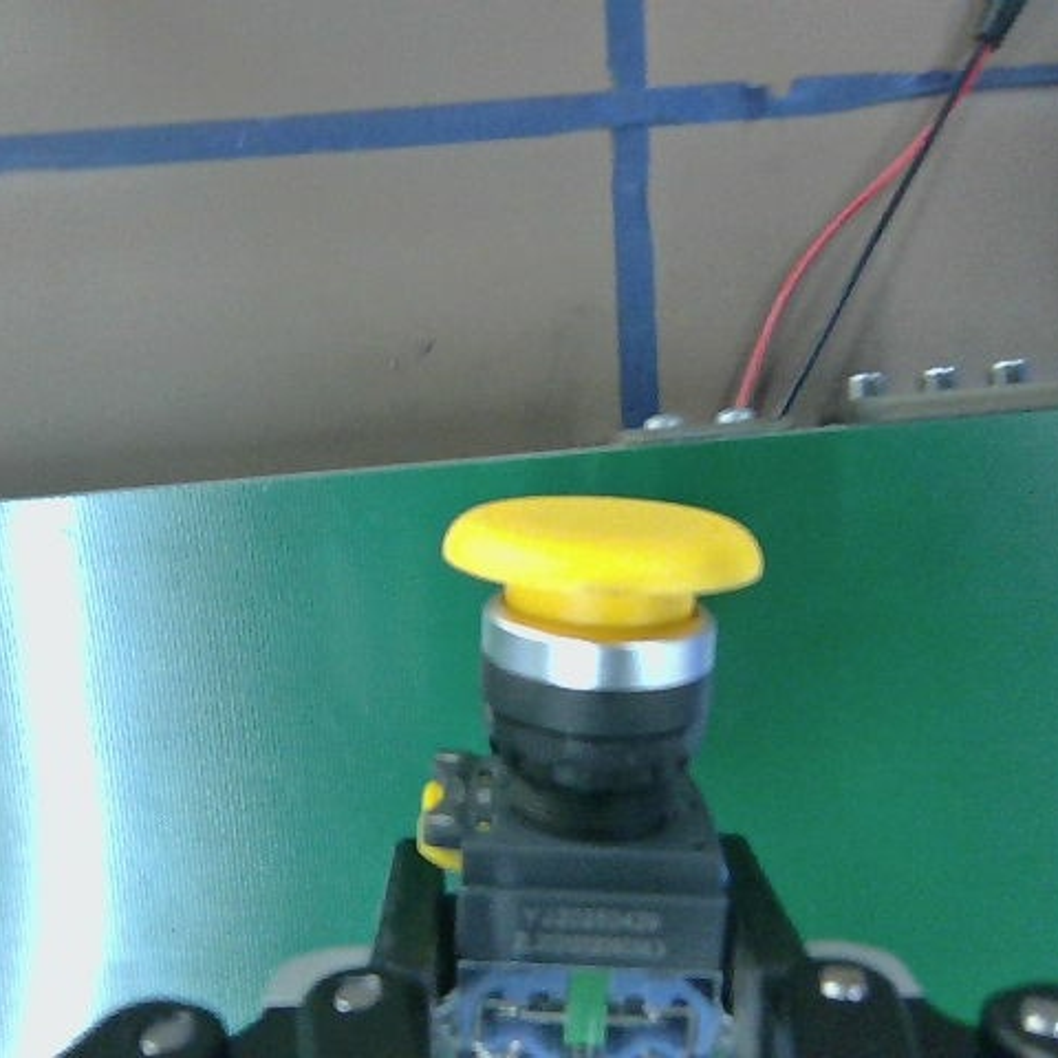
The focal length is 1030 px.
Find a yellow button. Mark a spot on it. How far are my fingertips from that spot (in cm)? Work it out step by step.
Where the fingertips would meet: pixel (569, 898), depth ≈ 16.0 cm
Yellow button: pixel (609, 563), depth ≈ 12.9 cm
Forward = object depth - fingertip depth = 12.9 - 16.0 = -3.1 cm
Right of the fingertips ≈ 0.3 cm
Down from the fingertips ≈ -5.3 cm
Distance = sqrt(forward^2 + right^2 + down^2) = sqrt((-3.1)^2 + 0.3^2 + (-5.3)^2) = 6.1 cm
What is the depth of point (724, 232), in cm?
26.8
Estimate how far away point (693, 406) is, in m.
0.27
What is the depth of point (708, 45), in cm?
26.5
